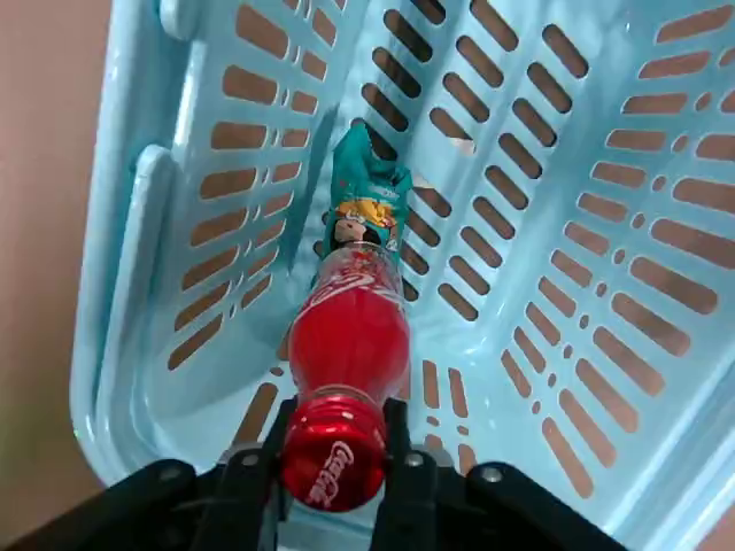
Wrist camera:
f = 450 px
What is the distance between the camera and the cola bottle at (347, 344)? 6.2 inches from the camera.
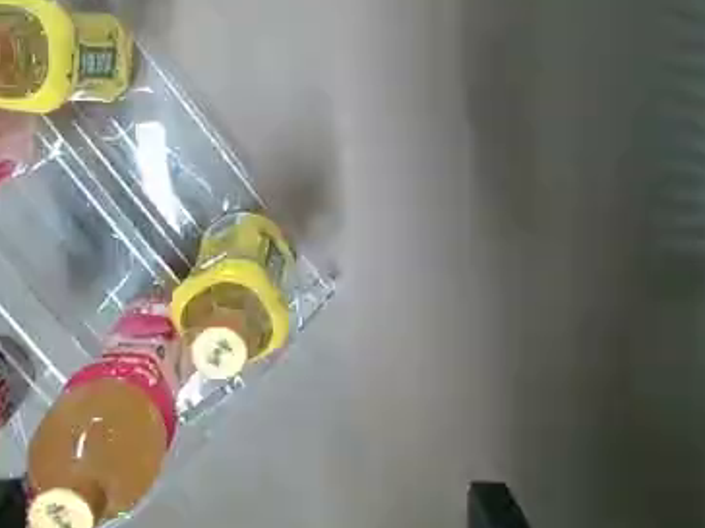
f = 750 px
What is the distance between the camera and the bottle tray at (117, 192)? 22.4 inches from the camera.
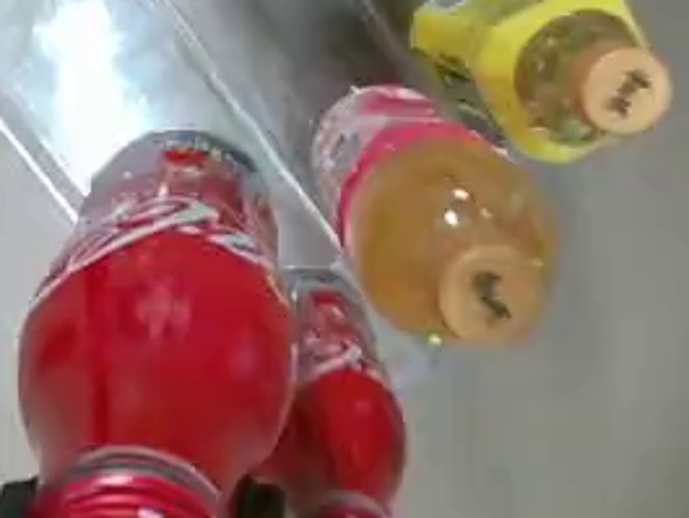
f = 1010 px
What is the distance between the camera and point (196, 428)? 5.7 inches from the camera.
